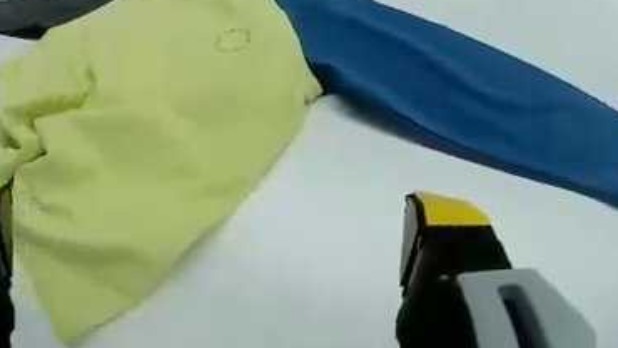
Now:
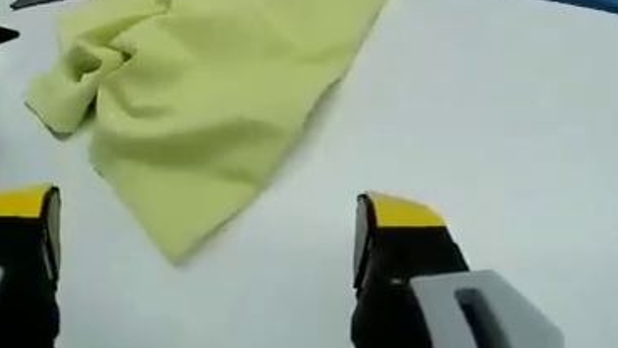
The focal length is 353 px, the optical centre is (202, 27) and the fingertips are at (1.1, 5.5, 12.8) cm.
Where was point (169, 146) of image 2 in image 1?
[65, 249]
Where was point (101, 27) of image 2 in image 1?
[26, 104]
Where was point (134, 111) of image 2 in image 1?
[41, 205]
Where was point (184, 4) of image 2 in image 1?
[111, 85]
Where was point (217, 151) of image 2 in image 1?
[105, 264]
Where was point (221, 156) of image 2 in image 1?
[108, 268]
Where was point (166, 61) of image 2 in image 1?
[75, 162]
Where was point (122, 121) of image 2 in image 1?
[29, 214]
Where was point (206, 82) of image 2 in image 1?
[107, 194]
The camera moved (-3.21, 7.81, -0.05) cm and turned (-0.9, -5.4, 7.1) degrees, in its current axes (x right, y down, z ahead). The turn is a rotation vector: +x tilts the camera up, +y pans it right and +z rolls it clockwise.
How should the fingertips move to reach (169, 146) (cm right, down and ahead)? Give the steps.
In image 1: (65, 249)
Lens distortion: too large to triangulate
Depth by eye ≈ 18.6 cm
Right of the camera ≈ -1.8 cm
Down from the camera ≈ 6.5 cm
Offset = (right, down, depth) − fingertips = (-1.8, 6.5, 18.6) − (1.1, 5.5, 12.8) = (-2.9, 1.0, 5.8) cm
Between the fingers? no
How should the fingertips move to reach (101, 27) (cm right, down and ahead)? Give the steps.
In image 1: (26, 104)
Lens distortion: too large to triangulate
Depth by eye ≈ 28.3 cm
Right of the camera ≈ -8.4 cm
Down from the camera ≈ 0.0 cm
Offset = (right, down, depth) − fingertips = (-8.4, 0.0, 28.3) − (1.1, 5.5, 12.8) = (-9.5, -5.5, 15.5) cm
Between the fingers? no
